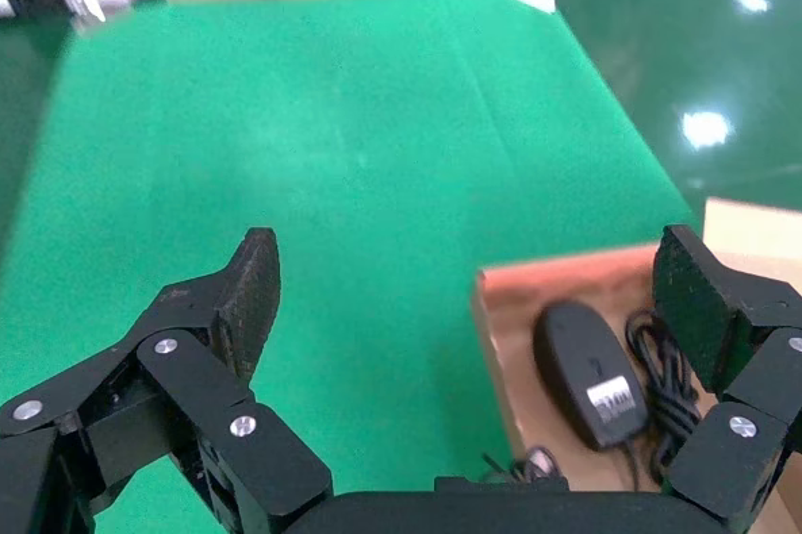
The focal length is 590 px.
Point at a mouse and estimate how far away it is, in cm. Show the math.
Pixel: (584, 373)
Edges: (548, 304), (628, 444)
Span in the image = sqrt((628 - 548)**2 + (444 - 304)**2) = 161 px
Actual span ~ 10.3 cm
Depth = focal length * actual span / span in the image = 590 * 10.3 / 161 = 37.7 cm
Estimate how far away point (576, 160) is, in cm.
60.3
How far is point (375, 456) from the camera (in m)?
0.394
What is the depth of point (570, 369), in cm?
38.9
